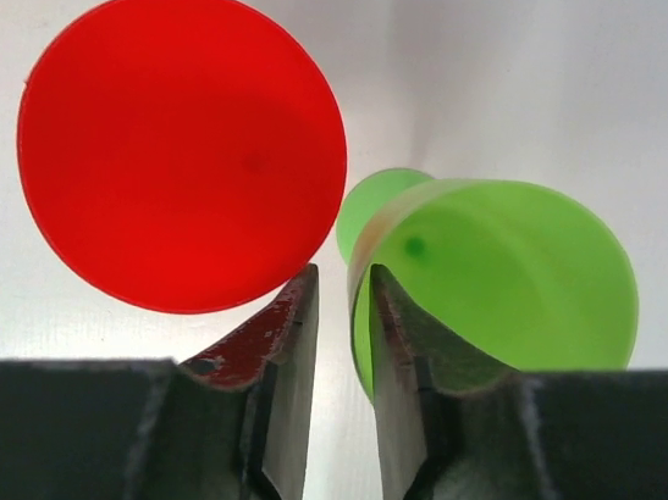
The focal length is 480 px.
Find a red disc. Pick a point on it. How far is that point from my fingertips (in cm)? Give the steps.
Where the fingertips would meet: at (342, 272), depth: about 14.9 cm
Red disc: at (182, 154), depth: about 12.8 cm
Forward = object depth - fingertip depth = 12.8 - 14.9 = -2.1 cm
Right of the fingertips: about -4.3 cm
Down from the fingertips: about -3.4 cm
Straight-line distance = sqrt(forward^2 + right^2 + down^2) = sqrt((-2.1)^2 + (-4.3)^2 + (-3.4)^2) = 5.9 cm
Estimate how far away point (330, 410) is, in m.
0.31
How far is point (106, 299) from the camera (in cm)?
28.9
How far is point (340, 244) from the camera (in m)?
0.29
